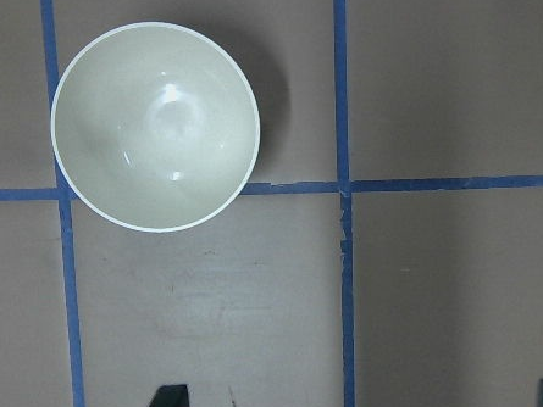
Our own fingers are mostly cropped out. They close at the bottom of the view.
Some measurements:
range to the bowl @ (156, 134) from gripper tips ... 365 millimeters
